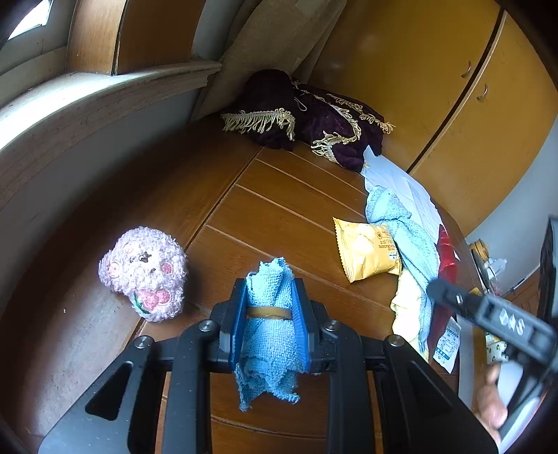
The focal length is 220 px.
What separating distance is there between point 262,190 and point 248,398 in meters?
0.19

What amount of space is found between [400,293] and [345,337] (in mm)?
148

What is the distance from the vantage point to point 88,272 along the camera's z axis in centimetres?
10.6

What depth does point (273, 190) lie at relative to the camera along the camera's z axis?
0.750 feet

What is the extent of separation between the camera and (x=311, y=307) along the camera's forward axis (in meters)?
0.09

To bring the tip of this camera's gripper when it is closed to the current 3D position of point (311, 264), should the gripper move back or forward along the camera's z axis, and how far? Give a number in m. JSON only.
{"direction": "forward", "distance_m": 0.054}

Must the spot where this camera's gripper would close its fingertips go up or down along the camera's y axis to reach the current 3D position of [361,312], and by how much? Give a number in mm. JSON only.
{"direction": "down", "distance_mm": 39}

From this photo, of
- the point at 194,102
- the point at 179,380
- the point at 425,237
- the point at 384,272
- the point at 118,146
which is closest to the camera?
the point at 179,380

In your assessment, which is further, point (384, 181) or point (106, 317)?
point (384, 181)

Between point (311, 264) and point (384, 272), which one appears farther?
point (384, 272)

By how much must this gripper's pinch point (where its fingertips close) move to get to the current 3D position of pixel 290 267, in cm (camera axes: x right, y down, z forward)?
(1.9, -0.4, 4.3)

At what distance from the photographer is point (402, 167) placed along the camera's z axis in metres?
0.54

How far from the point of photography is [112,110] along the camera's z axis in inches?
4.35

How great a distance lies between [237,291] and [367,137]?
0.47 m

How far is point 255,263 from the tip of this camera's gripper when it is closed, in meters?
0.04

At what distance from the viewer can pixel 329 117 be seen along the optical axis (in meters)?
0.32

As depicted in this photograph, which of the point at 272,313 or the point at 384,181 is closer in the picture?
the point at 272,313

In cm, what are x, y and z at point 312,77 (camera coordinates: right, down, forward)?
(11.6, -39.5, 45.0)

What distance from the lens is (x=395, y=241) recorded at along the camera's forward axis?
20.8cm

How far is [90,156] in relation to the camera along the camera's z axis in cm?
12.2

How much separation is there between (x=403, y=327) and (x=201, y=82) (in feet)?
1.11

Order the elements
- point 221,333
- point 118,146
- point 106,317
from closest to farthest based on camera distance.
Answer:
point 221,333, point 106,317, point 118,146

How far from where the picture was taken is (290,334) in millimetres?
91

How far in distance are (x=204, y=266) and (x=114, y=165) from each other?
0.458 feet

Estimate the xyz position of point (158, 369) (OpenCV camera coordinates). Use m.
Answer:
(-0.042, 0.053, 0.062)

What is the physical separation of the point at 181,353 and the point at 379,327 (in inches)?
6.85

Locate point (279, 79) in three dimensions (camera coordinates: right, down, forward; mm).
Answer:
(18, -221, 261)
